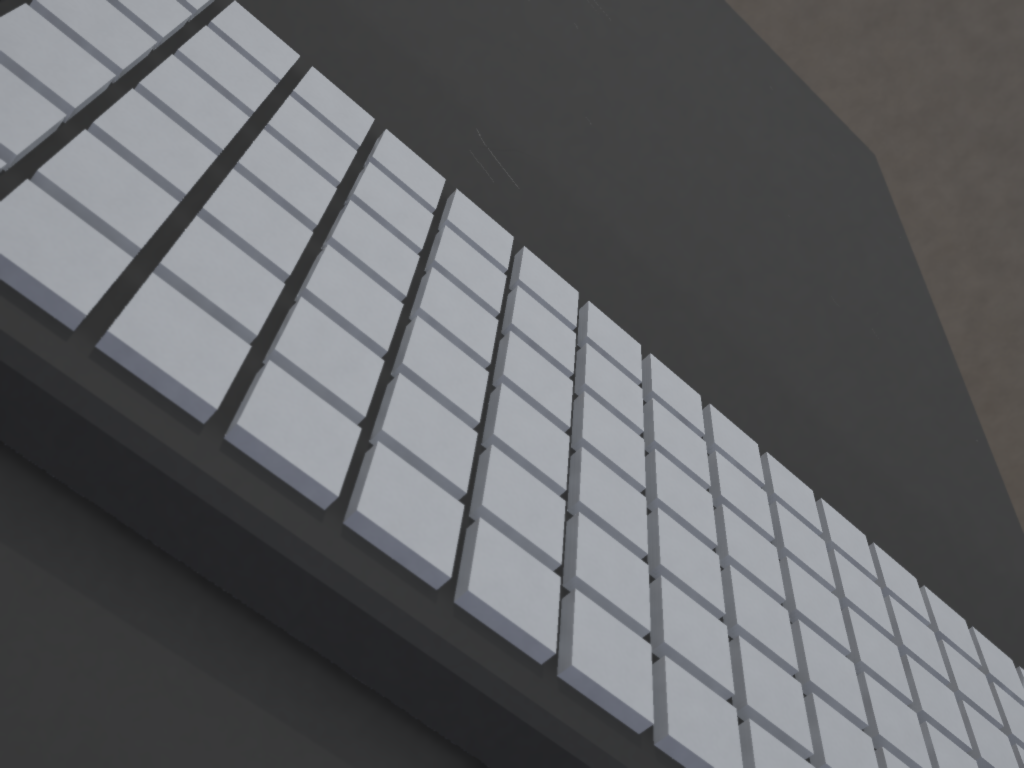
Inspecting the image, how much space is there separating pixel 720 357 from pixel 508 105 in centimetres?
10.3

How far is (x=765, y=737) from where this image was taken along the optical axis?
0.188 m

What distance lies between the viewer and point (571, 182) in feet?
1.195

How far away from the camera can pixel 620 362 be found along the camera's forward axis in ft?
0.814

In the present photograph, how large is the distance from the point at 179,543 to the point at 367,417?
0.038 metres

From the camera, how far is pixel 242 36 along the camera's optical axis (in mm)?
222

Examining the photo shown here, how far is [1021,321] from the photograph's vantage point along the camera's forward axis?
125.34 inches

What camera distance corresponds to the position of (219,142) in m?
0.190

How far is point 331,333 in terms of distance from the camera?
0.176 metres

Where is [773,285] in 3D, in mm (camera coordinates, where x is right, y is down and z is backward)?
(101, -38, -457)

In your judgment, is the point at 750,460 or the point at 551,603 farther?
the point at 750,460

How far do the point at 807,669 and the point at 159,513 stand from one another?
0.413ft

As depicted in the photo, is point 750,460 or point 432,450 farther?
point 750,460

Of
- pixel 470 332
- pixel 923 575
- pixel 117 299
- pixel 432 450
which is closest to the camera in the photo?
pixel 117 299

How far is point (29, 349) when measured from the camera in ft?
0.442

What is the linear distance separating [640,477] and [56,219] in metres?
0.114

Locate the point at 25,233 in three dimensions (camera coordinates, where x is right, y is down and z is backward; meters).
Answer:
(-0.059, -0.018, -0.143)

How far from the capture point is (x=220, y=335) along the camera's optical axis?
15.7cm

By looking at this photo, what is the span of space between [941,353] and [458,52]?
0.351m

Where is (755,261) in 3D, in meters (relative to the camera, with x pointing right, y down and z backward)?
(0.095, -0.048, -0.462)

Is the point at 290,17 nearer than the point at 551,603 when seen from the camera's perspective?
No

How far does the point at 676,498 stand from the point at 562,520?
0.042m

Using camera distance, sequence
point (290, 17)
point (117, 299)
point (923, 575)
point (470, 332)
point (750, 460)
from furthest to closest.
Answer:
point (923, 575), point (290, 17), point (750, 460), point (470, 332), point (117, 299)
